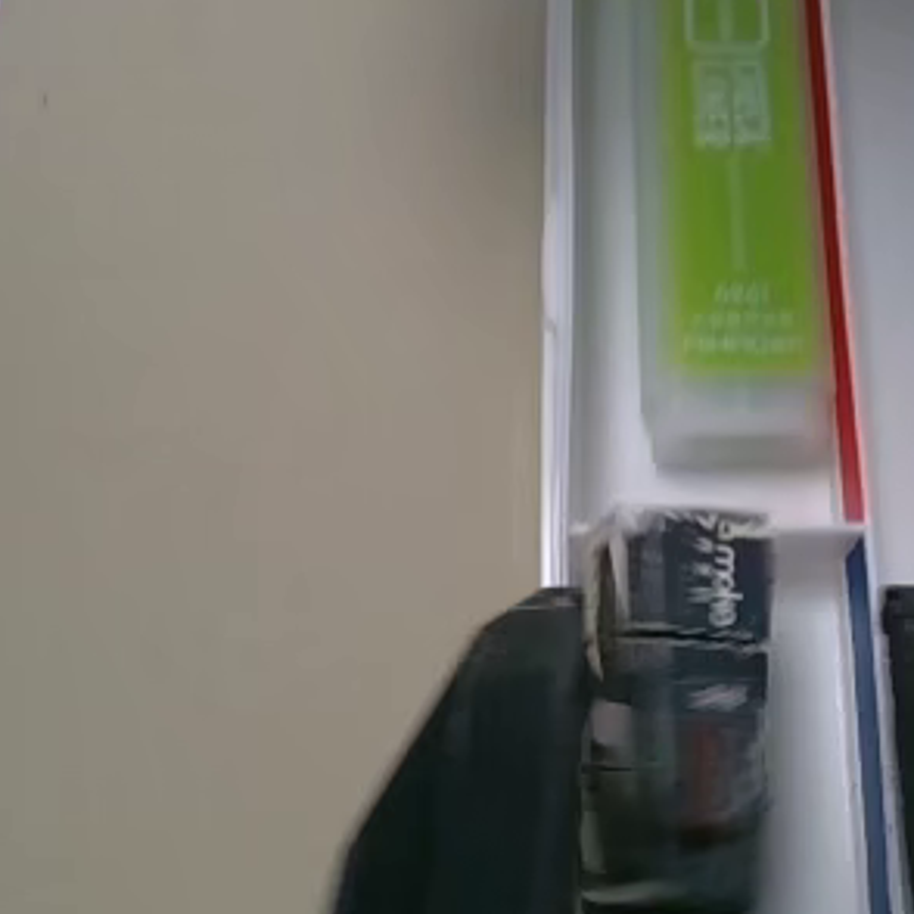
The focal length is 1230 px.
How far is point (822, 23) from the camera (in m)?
0.175
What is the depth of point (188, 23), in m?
0.184
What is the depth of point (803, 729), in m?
0.151
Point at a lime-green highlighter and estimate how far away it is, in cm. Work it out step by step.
Position in the image: (729, 206)
Edge pixels: (635, 143), (812, 136)
Span in the image = sqrt((812 - 635)**2 + (143 - 136)**2) = 177 px
Physical span ~ 2.5 cm
Depth = focal length * physical span / span in the image = 1230 * 2.5 / 177 = 17.4 cm
